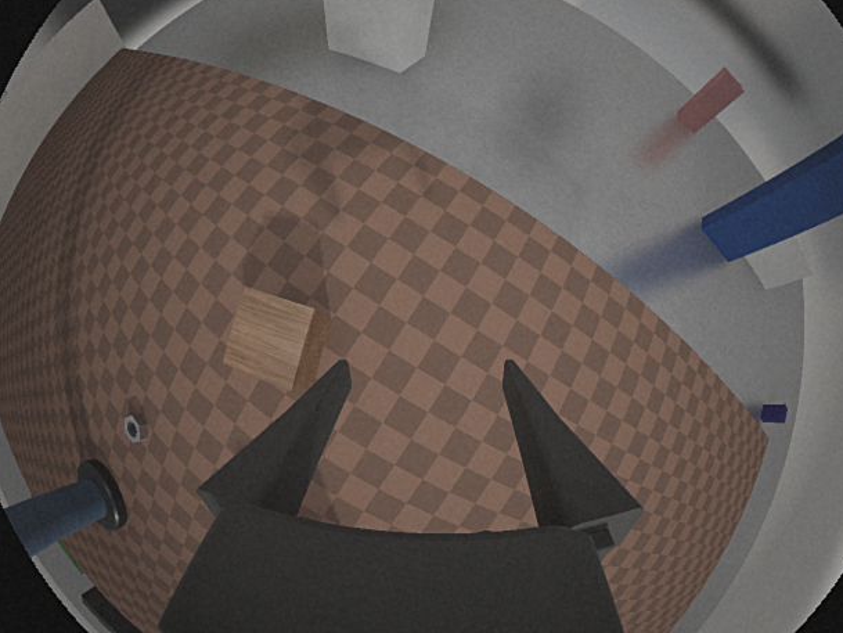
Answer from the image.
Q1. Along the line the hand is pointing, how far ahead of the fingertips does the block at pixel [277, 340] lie?
A1. around 3 centimeters

Q2. Say the move that gets the fingers lined up with the block at pixel [277, 340].
A2. 10 centimeters left / 0 centimeters up

Q3. How much should the claw move across and up or down to aim at the nut at pixel [140, 427]?
A3. 28 centimeters left / 9 centimeters down

Q4. Specify the displacement of the fingertips to the spot at pixel [194, 395], resolved along the gripper's left-right, up-down and forward-back axes.
A4. 21 centimeters left / 6 centimeters down / 4 centimeters forward

Q5. fingertips to the spot at pixel [447, 305], forward component along the gripper's pointing direction only?
A5. around 11 centimeters

Q6. Along the approach direction, how far is the spot at pixel [665, 456] past the fingertips?
A6. around 6 centimeters

Q7. From the wrist cam's point of view, where is the spot at pixel [665, 456] relative to the gripper's aim, horizontally and vertically?
A7. 27 centimeters right / 17 centimeters down

Q8. From the wrist camera, does the spot at pixel [447, 305] show up left or right of the gripper?
A8. right

